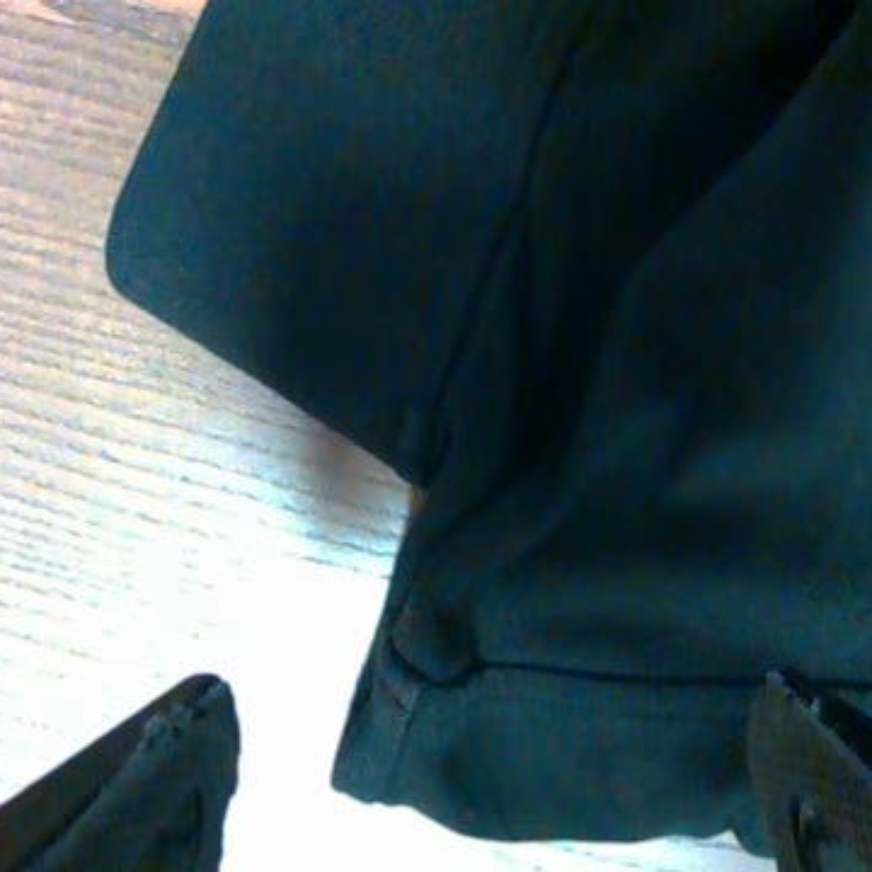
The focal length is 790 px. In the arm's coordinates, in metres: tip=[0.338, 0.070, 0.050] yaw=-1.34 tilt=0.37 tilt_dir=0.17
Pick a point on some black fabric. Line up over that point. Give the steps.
Black fabric: pixel (761, 282)
Where the gripper would land: (483, 593)
Error right in the picture ≈ 0.050 m
Error up in the picture ≈ 0.058 m
Picture right, in the arm's axes = (cos(yaw), sin(yaw)) = (cos(-1.34), sin(-1.34)) = (0.229, -0.973)
Picture up, in the arm's axes = (-sin(yaw), cos(yaw)) = (0.973, 0.229)
Move = error right × picture right + error up × picture up = 0.050 × (0.229, -0.973) + 0.058 × (0.973, 0.229) = (0.068, -0.035) m
New position = tip + move = (0.338, 0.070) + (0.068, -0.035) = (0.406, 0.035) m
Distance to move = √(0.068² + (-0.035)²) = 0.076 m
Already lined up (within 0.02 m)? 0.076 ≥ 0.02, so no
